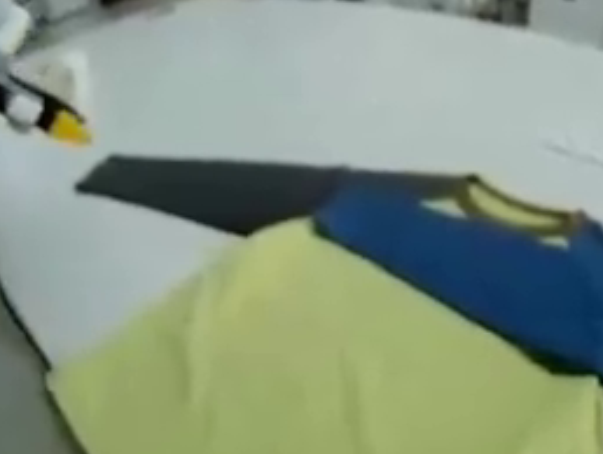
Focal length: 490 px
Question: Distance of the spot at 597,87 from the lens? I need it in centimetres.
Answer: 74.6 centimetres.

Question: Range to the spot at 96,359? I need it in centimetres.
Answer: 35.8 centimetres.

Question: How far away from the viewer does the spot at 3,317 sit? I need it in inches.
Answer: 16.3 inches.

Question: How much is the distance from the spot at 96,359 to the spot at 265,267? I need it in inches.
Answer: 6.3 inches.

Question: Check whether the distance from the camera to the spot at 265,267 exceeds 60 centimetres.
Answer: No.

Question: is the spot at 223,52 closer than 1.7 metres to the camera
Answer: Yes.

